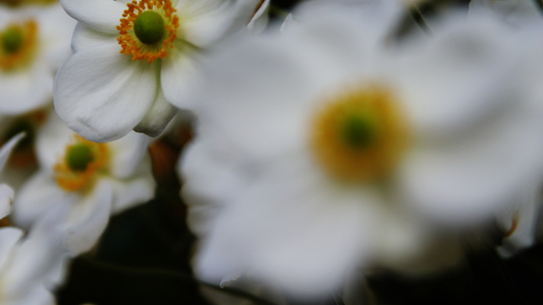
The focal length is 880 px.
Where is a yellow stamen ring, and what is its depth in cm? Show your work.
Pixel: (359, 135)
Endpoints: (322, 166), (397, 104)
Span in pixels = sqrt((397 - 322)^2 + (166 - 104)^2) = 97 px
Physical span ≈ 1.8 cm
Distance = focal length * physical span / span in pixels = 880 * 1.8 / 97 = 16.3 cm
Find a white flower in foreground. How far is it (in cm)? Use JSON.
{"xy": [147, 34], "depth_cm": 24.0}
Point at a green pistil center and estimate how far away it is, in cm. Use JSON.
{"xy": [360, 130], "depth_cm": 16.3}
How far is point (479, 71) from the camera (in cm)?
15.3
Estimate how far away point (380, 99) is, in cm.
16.4
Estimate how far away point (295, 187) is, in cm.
16.3
